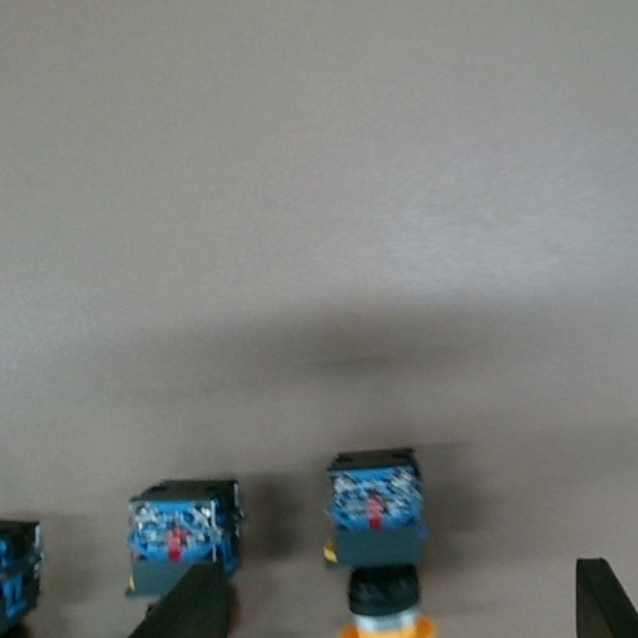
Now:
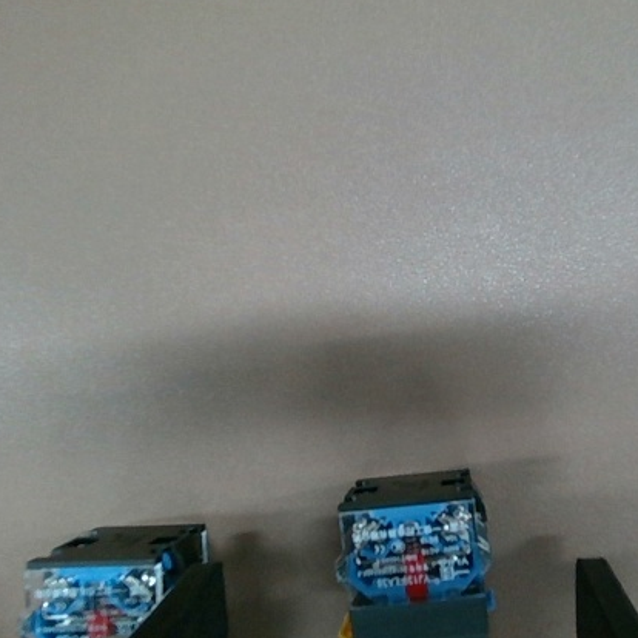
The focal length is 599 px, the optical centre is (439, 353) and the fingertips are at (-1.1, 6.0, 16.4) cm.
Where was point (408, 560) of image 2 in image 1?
[369, 503]
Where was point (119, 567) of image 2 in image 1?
[187, 502]
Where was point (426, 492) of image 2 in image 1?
[382, 462]
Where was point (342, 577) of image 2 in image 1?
[328, 512]
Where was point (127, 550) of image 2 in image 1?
[190, 493]
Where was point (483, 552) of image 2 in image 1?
[417, 500]
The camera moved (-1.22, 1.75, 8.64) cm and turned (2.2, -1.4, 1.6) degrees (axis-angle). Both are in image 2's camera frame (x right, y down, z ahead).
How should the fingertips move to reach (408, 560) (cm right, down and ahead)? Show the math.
In image 1: (369, 503)
Lens distortion: small
With the camera's turn undone = (369, 503) rotated by (-2.2, 1.4, -1.6) degrees = (388, 529)
Parallax in y = 529 - 560 = -31 px
Pixels from centre = 529 - 353 = 176 px
Depth = (focal length * move down - pixels from centre * move ahead) / parallax = (599 * 1.75 - 176 * 8.64) / (-31) = (1048.25 - 1520.64) / (-31) = -472.39 / (-31) = 15.2 cm
Right of the camera = (x - centre x) * depth / focal length = (408 - 439) * 15.2 / 599 = -0.8 cm
Down from the camera = (y - centre y) * depth / focal length = (560 - 353) * 15.2 / 599 = 5.3 cm
From the fingertips = (right, down, depth) - fingertips = (-0.8, 5.3, 15.2) - (-1.1, 6.0, 16.4) = (0.3, -0.7, -1.2) cm
Would the fingertips close on that exact spot? yes
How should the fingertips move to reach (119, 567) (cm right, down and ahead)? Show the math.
In image 1: (187, 502)
Lens distortion: small
With the camera's turn undone = (187, 502) rotated by (-2.2, 1.4, -1.6) degrees = (206, 532)
Parallax in x = 206 - 119 = 87 px
Pixels from centre = 206 - 439 = -233 px
Depth = (focal length * move right - pixels from centre * move ahead) / parallax = (599 * (-1.22) - (-233) * 8.64) / 87 = (-730.78 - (-2013.12)) / 87 = 1282.34 / 87 = 14.7 cm
Right of the camera: about -8.0 cm
Down from the camera: about 5.3 cm
From the fingertips = (right, down, depth) - fingertips = (-8.0, 5.3, 14.7) - (-1.1, 6.0, 16.4) = (-6.9, -0.7, -1.7) cm
Would the fingertips close on that exact spot? no
